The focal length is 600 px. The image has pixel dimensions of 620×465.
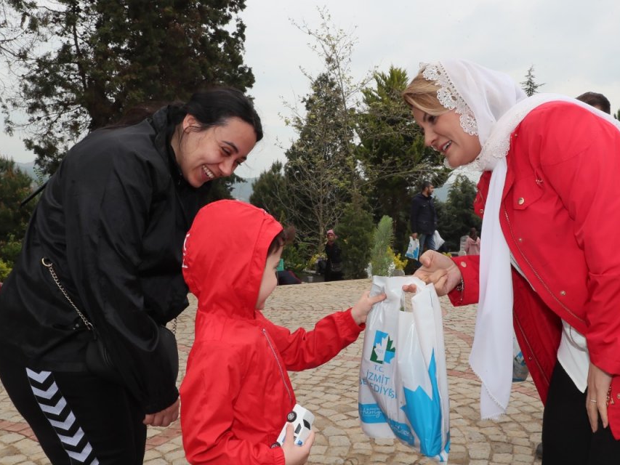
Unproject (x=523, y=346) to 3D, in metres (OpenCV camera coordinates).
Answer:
(0.83, 0.44, 2.26)

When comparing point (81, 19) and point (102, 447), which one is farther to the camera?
point (81, 19)

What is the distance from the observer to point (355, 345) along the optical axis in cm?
705

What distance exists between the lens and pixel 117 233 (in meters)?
1.85

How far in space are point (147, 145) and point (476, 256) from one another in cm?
142

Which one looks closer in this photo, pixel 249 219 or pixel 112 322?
pixel 112 322

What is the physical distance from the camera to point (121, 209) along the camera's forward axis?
73.6 inches

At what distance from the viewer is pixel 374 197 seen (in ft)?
73.7

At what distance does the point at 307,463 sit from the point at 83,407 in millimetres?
1995

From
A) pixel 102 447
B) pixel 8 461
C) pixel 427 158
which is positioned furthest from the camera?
pixel 427 158

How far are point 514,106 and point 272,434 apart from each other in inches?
56.1

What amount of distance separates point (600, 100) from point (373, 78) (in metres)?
15.3

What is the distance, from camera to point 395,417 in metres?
2.37

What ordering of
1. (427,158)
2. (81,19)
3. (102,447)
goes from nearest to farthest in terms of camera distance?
1. (102,447)
2. (81,19)
3. (427,158)

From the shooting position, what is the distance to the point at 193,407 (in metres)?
1.94

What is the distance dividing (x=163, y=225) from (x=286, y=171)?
18060mm

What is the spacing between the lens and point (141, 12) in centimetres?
1714

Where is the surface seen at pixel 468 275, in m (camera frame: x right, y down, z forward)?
(0.66, 0.18, 2.46)

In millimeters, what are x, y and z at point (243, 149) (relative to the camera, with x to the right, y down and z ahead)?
(-253, -318, 2306)

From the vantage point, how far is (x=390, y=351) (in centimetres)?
240

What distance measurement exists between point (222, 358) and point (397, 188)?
21.8 meters

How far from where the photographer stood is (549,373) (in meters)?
2.21

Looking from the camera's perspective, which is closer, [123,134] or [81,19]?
[123,134]
